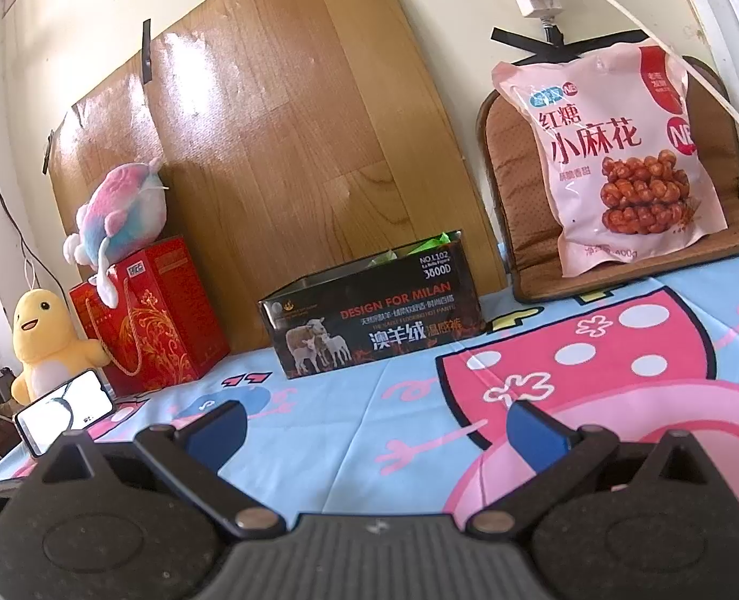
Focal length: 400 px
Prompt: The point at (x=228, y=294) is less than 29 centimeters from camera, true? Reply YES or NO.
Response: NO

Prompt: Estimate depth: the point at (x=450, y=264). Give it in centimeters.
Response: It's 32.1 centimeters away.

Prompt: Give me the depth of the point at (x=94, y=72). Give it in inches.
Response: It's 20.1 inches away.

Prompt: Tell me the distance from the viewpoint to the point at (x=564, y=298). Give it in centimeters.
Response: I'd estimate 33.1 centimeters.

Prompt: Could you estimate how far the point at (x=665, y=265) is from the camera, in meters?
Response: I'd estimate 0.284 meters.

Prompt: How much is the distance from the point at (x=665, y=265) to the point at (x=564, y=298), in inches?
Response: I'd say 4.1 inches.

